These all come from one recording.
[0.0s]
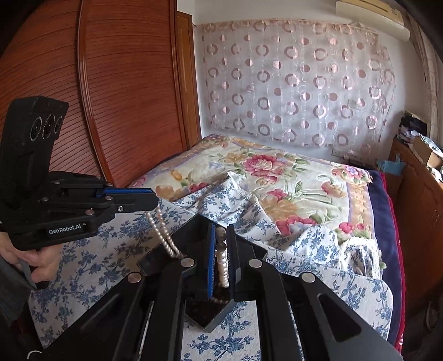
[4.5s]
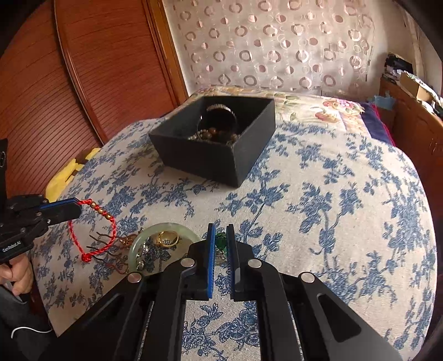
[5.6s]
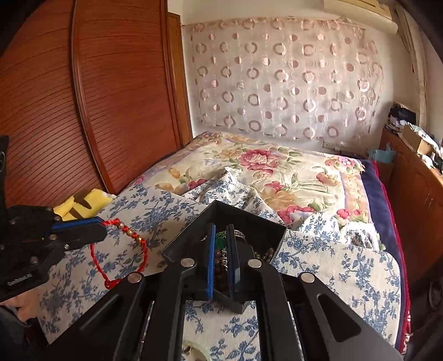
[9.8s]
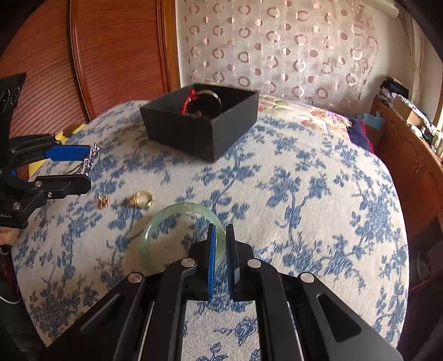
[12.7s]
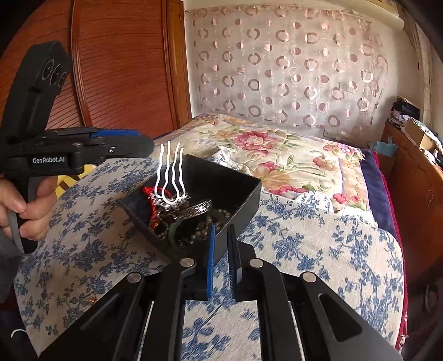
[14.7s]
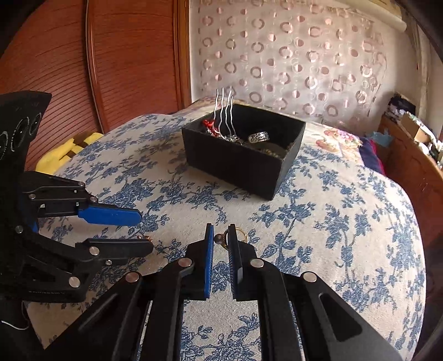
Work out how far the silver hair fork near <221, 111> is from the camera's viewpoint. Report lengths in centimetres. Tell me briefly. Depth: 24.3 centimetres.
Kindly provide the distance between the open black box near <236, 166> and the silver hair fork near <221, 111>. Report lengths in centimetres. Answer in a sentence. It's about 11.2 centimetres.
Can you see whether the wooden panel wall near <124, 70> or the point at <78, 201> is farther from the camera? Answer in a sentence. The wooden panel wall near <124, 70> is the farther one.
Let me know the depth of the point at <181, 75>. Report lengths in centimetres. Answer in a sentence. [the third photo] The point at <181, 75> sits about 178.5 centimetres away.
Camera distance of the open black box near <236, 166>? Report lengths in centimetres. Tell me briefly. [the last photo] Around 18.2 centimetres.
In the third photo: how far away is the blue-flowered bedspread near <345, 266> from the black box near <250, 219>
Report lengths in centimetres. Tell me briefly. Roughly 18.6 centimetres.
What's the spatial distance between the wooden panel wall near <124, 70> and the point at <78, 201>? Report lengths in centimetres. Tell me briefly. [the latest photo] ~97.5 centimetres
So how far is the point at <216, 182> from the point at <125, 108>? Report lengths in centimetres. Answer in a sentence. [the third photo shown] The distance is about 69.5 centimetres.
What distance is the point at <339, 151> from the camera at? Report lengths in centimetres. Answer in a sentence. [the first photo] It's roughly 154.0 centimetres from the lens.
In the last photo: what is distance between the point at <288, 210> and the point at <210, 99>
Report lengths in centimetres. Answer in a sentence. I get 134.7 centimetres.
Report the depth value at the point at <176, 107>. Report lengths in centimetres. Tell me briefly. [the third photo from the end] Approximately 25.6 centimetres.
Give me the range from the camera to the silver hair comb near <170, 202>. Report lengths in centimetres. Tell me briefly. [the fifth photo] Looks like 22.5 centimetres.
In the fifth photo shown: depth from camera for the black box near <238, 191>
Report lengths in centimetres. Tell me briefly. Depth: 21.6 centimetres.
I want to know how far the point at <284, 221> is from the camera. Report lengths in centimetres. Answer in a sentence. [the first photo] Its depth is about 65.9 centimetres.
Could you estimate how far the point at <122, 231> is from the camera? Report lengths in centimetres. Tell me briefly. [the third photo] Approximately 30.8 centimetres.
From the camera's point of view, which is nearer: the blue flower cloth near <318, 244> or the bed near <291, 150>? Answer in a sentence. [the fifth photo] The blue flower cloth is the nearer one.
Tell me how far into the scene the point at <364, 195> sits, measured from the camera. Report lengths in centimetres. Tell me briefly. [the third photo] Estimated at 71.2 centimetres.
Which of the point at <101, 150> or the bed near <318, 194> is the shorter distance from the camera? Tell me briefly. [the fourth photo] Closer: the bed near <318, 194>
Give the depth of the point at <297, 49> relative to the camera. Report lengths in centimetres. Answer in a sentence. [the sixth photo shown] I'd say 123.1 centimetres.
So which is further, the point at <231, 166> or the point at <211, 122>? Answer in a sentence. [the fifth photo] The point at <211, 122> lies farther out.
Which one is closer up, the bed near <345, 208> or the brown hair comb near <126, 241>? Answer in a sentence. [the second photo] The closer one is the bed.
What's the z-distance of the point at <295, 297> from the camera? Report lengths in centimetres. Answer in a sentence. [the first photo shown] The point at <295, 297> sits about 6.1 centimetres away.
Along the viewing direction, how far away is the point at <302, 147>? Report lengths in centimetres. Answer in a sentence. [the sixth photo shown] It's about 26.8 centimetres away.
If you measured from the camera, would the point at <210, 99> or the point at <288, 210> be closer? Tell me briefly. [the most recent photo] Should be the point at <288, 210>.
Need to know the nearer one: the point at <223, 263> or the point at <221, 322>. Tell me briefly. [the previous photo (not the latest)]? The point at <221, 322>.
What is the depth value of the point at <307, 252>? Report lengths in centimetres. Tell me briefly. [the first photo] Roughly 46.3 centimetres from the viewpoint.
